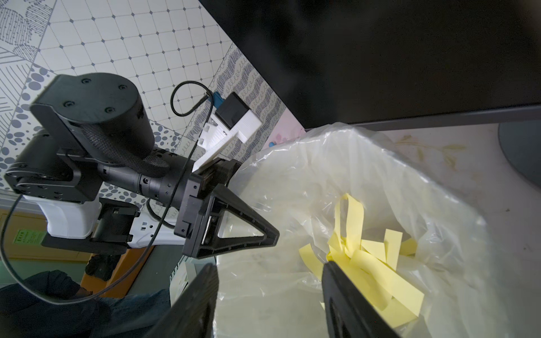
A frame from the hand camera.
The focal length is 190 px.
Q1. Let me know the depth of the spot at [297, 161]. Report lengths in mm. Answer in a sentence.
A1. From the lens, the spot at [297, 161] is about 204 mm away.

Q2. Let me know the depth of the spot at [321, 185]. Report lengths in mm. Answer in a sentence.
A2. From the lens, the spot at [321, 185] is about 235 mm away.

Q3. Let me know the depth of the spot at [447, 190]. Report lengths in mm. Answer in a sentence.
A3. From the lens, the spot at [447, 190] is about 98 mm away.

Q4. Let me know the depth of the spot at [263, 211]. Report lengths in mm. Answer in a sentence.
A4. From the lens, the spot at [263, 211] is about 237 mm away.

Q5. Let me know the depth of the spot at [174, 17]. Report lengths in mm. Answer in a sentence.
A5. From the lens, the spot at [174, 17] is about 509 mm away.

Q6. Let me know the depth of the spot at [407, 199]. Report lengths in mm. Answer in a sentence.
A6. From the lens, the spot at [407, 199] is about 138 mm away.

